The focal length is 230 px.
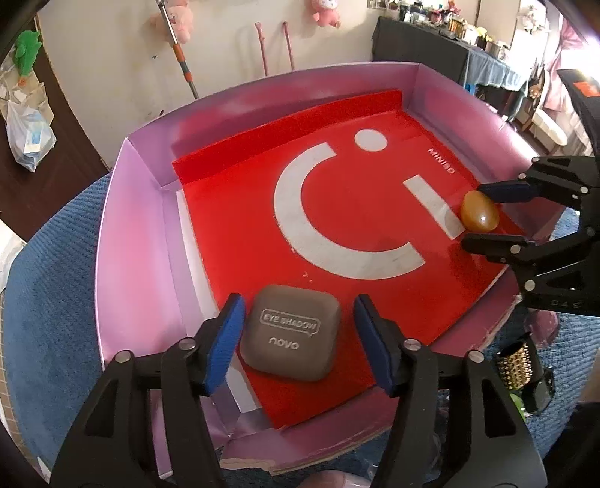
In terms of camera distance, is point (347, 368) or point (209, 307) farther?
point (209, 307)

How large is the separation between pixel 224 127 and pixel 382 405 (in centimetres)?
22.9

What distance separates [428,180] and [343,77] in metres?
0.125

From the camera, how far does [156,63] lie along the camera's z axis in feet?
2.352

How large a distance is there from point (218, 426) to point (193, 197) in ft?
0.564

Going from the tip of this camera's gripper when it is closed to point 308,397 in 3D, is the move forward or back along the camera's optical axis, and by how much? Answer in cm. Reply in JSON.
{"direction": "back", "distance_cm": 2.5}

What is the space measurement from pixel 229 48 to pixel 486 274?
1.298 metres

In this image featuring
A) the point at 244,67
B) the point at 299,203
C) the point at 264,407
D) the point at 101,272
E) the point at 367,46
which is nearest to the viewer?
the point at 101,272

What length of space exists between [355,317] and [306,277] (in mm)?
41

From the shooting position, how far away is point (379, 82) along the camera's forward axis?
0.638 feet

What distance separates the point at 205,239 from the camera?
0.532 feet

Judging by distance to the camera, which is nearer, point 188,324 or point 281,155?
point 188,324

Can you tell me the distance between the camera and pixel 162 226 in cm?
16.8

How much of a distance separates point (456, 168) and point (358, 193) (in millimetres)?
116

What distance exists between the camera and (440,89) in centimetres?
18.0

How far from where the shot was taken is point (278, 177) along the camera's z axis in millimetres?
186

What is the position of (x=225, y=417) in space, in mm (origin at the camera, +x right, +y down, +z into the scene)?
(-42, 104, 101)

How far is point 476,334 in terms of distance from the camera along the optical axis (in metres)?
0.113

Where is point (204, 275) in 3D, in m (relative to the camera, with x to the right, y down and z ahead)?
(-0.064, 0.025, 0.148)

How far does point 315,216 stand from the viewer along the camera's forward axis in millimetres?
167

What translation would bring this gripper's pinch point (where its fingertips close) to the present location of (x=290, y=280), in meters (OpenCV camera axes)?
(-0.004, -0.009, 0.014)

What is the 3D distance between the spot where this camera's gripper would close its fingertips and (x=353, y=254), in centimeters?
4.9

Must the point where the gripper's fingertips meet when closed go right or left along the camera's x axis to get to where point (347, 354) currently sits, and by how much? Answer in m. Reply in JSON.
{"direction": "right", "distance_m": 0.028}

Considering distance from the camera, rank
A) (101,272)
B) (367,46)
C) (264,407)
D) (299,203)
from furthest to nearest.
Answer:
(367,46)
(299,203)
(264,407)
(101,272)

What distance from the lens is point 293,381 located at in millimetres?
110

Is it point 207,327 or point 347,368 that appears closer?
point 207,327

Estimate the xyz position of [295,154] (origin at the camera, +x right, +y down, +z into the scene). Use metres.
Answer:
(-0.002, -0.075, 0.197)
